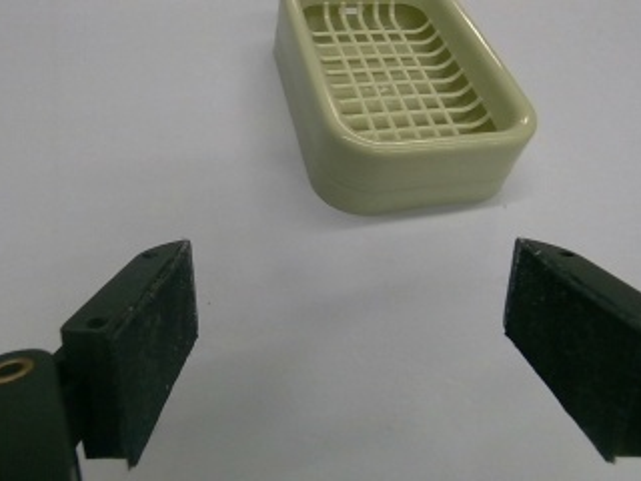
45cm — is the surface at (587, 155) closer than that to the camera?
Yes.
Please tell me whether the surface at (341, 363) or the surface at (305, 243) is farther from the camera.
The surface at (305, 243).
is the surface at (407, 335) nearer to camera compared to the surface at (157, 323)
No.
